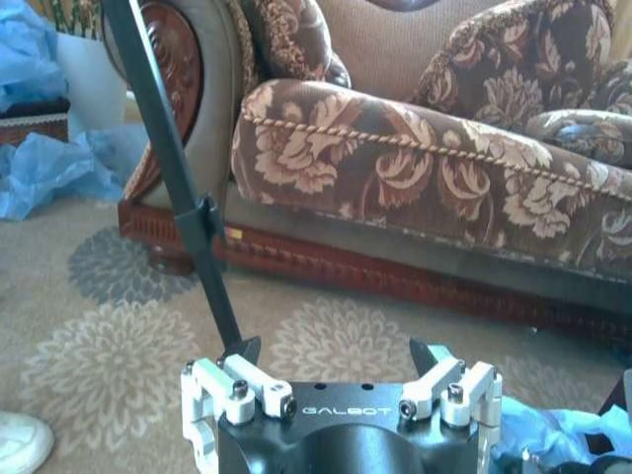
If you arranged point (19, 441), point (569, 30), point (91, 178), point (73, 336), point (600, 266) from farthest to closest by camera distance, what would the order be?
1. point (569, 30)
2. point (91, 178)
3. point (600, 266)
4. point (73, 336)
5. point (19, 441)

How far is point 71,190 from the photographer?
109.6 cm

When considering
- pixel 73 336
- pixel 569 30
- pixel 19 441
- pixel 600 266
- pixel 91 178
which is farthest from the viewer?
pixel 569 30

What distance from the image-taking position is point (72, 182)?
1078mm

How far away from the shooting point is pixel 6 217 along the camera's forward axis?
94.0 cm

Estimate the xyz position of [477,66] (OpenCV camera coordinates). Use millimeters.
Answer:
(622, -517, 1271)

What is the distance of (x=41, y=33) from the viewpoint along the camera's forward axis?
1.159 meters

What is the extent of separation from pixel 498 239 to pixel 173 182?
30.64 inches

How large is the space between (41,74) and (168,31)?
0.663m

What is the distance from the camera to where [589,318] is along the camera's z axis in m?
1.008

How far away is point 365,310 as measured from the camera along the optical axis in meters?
1.024

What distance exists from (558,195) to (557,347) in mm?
547

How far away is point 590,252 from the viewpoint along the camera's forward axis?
830mm

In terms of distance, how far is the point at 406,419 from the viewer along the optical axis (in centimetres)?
12.3

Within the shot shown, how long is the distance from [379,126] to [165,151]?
0.564 meters

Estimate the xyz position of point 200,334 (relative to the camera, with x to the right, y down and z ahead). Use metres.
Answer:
(-0.303, 0.179, 0.810)

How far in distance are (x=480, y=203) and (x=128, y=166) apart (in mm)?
1153

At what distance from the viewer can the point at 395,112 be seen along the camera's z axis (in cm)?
77.2

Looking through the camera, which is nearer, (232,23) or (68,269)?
(232,23)

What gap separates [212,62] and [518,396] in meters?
1.040

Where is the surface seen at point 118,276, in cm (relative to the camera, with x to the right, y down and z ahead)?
(-56.7, 7.5, 89.2)

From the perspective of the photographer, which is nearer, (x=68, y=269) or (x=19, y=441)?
(x=19, y=441)
